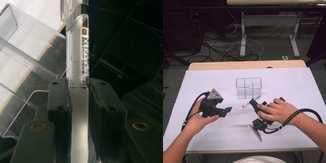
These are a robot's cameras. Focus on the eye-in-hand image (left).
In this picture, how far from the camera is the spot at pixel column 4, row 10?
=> 22.7cm.
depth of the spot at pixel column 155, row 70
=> 154.2cm.
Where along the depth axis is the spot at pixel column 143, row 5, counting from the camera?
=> 150.0cm.
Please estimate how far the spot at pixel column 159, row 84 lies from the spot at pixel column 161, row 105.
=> 20.7cm.
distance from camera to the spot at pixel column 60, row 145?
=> 8.0cm.
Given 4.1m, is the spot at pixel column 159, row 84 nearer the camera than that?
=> Yes.
